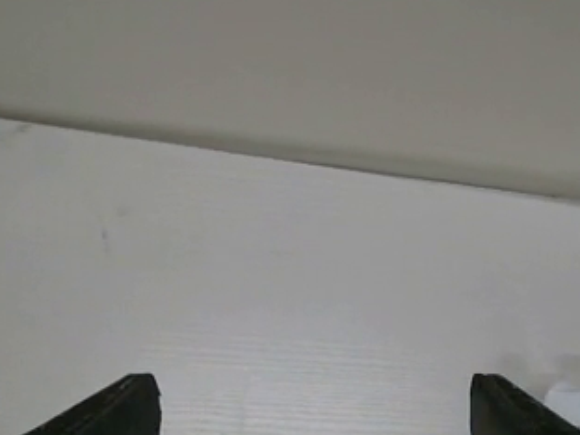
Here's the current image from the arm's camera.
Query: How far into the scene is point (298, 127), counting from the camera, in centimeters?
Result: approximately 45.1 cm
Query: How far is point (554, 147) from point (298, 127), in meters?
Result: approximately 0.177 m
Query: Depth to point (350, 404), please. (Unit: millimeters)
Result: approximately 452 mm
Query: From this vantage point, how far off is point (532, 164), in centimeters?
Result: approximately 51.4 cm
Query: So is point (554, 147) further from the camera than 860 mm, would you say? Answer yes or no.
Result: no
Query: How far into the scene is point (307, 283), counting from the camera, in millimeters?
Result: approximately 468 mm
